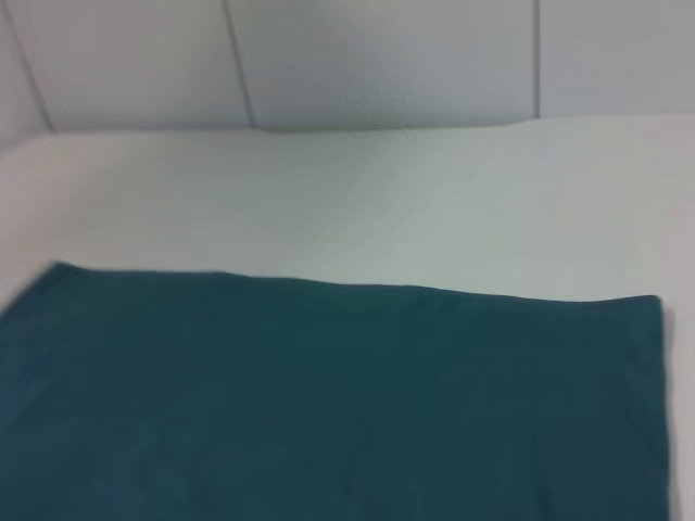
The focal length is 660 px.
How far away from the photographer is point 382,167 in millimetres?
750

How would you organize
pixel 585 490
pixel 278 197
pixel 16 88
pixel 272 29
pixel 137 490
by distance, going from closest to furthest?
1. pixel 585 490
2. pixel 137 490
3. pixel 278 197
4. pixel 272 29
5. pixel 16 88

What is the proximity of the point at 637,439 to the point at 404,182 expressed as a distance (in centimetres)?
40.5

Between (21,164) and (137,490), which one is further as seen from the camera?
(21,164)

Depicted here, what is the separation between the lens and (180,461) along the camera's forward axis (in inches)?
15.34

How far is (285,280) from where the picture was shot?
555 mm

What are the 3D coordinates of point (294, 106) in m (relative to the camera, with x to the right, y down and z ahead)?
(-0.081, -0.215, 0.901)

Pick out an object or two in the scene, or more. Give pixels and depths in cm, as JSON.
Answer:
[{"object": "shirt", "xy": [326, 402], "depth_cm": 41.6}, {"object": "pale tiled wall", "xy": [380, 54], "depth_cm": 82.9}]

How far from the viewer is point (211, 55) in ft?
2.967

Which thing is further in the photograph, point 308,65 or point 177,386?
point 308,65

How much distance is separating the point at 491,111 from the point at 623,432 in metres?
0.544

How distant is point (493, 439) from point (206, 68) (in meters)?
0.717

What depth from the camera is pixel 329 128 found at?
0.894 m

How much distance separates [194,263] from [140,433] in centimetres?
21.9

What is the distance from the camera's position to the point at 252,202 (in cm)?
71.2

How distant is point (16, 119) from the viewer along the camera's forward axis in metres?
1.020

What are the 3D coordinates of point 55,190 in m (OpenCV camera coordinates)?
(-0.371, -0.091, 0.827)

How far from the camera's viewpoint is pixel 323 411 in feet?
1.339
